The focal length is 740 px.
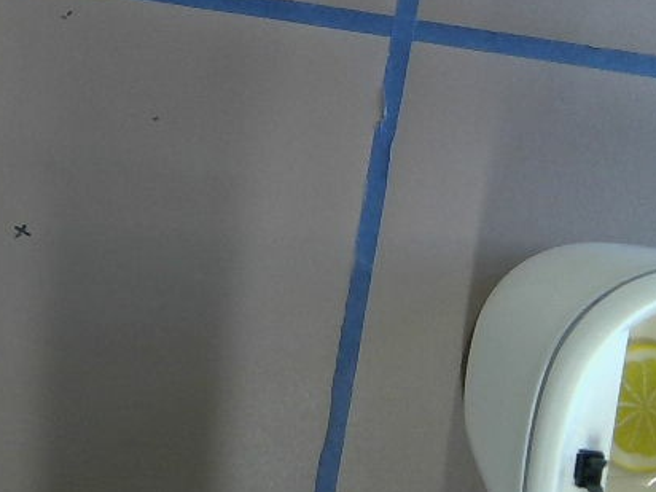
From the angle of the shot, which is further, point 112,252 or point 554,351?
point 112,252

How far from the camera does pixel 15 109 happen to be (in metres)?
0.346

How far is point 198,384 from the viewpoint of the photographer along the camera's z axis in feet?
1.190

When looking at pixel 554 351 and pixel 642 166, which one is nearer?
pixel 554 351

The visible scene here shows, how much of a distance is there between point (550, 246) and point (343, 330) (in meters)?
0.107

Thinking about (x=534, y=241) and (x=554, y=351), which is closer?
(x=554, y=351)

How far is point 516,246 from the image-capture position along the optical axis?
35.9cm

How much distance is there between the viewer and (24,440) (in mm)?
364

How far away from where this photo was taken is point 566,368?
0.759ft

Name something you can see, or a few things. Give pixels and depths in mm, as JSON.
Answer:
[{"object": "lemon slice", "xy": [653, 405], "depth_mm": 364}]

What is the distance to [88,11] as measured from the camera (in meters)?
0.342

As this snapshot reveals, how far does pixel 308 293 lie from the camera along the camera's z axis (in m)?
0.359

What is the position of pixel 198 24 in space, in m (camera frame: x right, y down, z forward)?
(-0.062, -0.106, 0.344)

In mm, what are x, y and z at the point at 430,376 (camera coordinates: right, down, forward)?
(50, 63, 365)

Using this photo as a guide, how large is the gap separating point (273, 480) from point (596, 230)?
19.8 centimetres

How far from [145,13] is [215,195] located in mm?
93

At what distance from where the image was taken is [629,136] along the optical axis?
0.355 metres

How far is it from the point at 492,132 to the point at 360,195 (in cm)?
6.9
